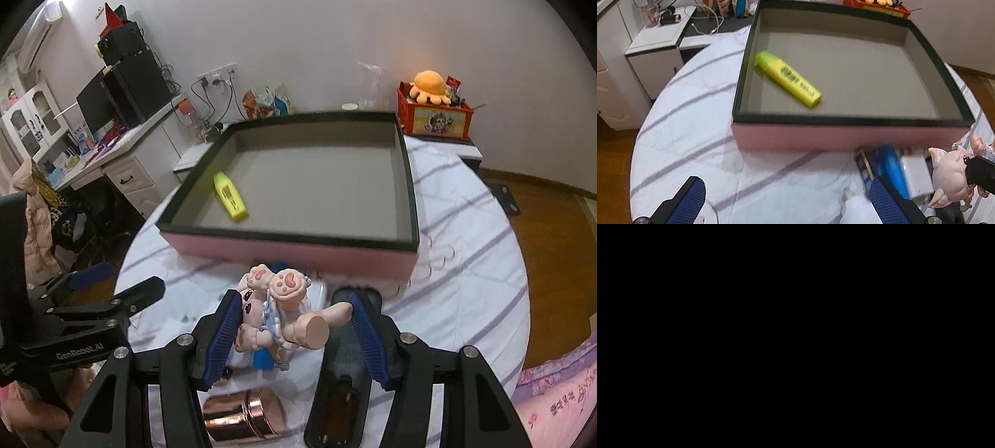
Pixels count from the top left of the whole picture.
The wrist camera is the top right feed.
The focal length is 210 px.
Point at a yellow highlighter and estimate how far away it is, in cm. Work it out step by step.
Pixel: (787, 78)
Edge pixels: (780, 87), (795, 69)
Size in pixels = sqrt((795 - 780)^2 + (87 - 69)^2) = 23 px
Real size ≈ 2.9 cm
Depth = focal length * real size / size in pixels = 210 * 2.9 / 23 = 26.5 cm
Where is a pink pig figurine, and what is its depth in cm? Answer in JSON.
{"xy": [950, 177], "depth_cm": 11.3}
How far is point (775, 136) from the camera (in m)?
0.192
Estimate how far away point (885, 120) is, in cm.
17.8
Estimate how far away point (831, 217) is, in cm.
17.7
